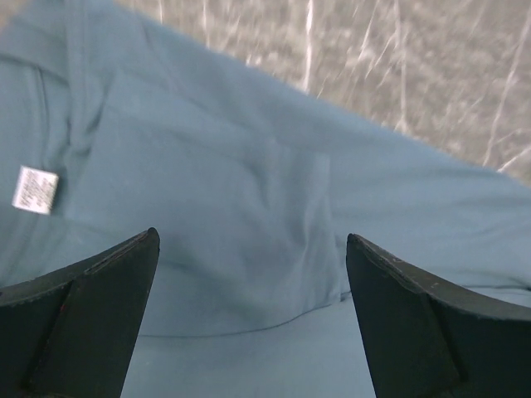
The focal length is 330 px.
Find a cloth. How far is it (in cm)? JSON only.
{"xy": [253, 176], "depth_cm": 26.0}
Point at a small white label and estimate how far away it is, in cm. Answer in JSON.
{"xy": [37, 184], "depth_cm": 19.8}
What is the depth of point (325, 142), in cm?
28.6
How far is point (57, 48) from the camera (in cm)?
20.9
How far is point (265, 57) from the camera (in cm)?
26.4
